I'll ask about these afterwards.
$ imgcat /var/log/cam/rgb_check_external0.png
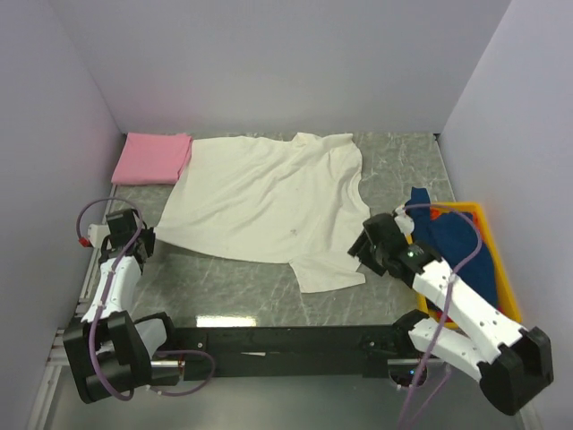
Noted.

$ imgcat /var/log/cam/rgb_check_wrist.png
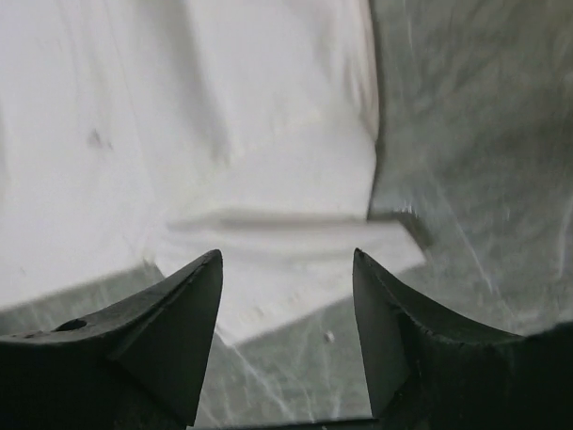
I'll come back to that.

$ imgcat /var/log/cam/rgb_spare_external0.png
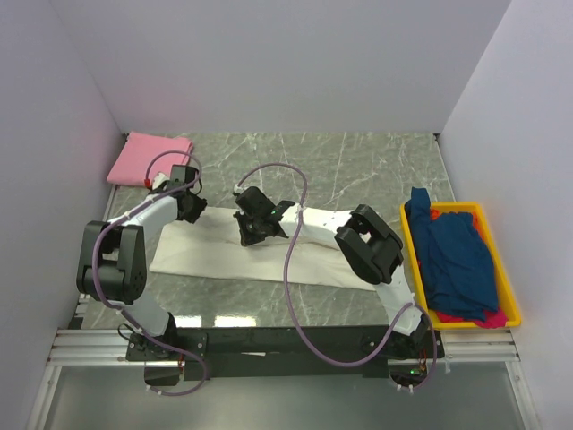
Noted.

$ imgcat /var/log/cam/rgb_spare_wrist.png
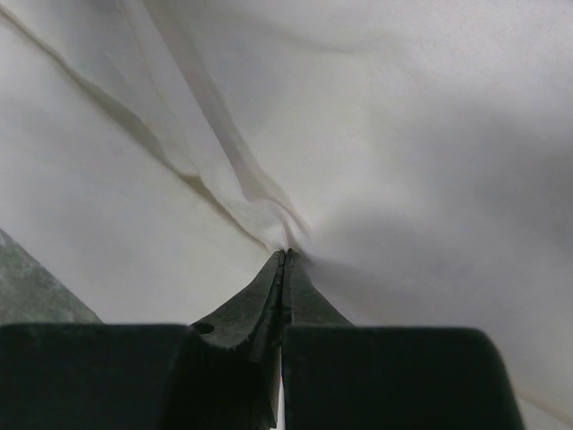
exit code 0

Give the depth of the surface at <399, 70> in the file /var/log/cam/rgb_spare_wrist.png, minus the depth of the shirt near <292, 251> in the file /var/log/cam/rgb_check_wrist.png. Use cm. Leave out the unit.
-14.2
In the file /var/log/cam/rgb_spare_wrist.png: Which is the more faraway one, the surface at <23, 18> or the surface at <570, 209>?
surface at <23, 18>
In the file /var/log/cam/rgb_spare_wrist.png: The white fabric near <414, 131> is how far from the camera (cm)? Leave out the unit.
12.0
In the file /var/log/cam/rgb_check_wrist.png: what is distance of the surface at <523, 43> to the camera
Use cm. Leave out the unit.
16.7
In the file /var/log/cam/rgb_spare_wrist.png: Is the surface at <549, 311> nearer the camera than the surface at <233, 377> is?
Nope
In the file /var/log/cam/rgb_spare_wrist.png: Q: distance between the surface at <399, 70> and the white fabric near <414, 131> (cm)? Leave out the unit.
2.0
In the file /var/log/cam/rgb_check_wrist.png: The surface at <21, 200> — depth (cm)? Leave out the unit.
36.9
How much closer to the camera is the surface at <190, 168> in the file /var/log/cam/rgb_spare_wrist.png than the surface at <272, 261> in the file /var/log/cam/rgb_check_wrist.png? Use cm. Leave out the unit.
11.0
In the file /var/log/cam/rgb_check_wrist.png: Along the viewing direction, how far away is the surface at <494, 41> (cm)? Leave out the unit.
17.1
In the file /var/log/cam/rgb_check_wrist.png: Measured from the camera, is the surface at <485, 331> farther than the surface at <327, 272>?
Nope
